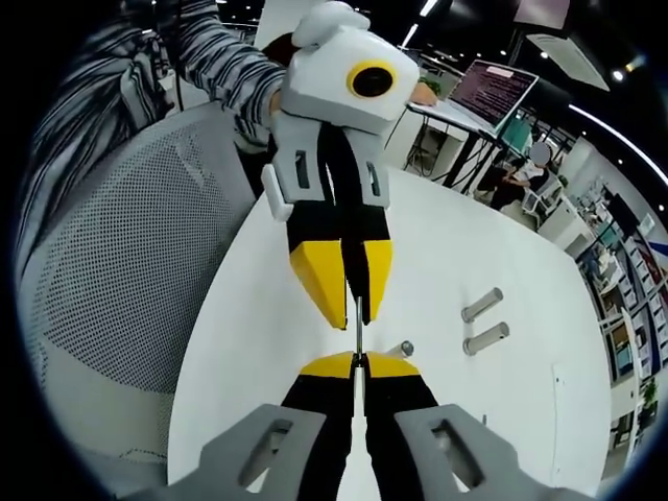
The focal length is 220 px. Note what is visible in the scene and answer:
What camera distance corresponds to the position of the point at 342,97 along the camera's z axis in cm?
10.4

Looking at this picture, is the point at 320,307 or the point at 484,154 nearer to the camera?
the point at 320,307

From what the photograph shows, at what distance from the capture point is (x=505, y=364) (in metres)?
0.234

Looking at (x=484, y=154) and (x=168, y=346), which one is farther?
(x=484, y=154)

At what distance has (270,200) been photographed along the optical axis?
0.110 meters

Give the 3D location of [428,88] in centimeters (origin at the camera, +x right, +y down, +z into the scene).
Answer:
(19.0, -39.4, 38.3)

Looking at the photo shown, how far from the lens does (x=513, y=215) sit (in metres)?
2.443

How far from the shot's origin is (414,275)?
294 mm

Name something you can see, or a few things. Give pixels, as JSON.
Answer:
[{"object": "thin cotter pin", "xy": [358, 329]}]

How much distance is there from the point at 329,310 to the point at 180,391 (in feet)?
0.592

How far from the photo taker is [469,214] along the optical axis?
451 mm

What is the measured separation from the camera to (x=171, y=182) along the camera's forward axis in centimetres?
17.0

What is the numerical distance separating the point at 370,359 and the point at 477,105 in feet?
2.351

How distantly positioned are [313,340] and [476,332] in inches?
8.71

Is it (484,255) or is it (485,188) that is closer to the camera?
(484,255)

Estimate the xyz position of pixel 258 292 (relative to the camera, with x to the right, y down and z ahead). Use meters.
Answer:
(-0.096, 0.040, 0.223)

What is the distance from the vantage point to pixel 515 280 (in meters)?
0.359

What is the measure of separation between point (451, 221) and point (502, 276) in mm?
152
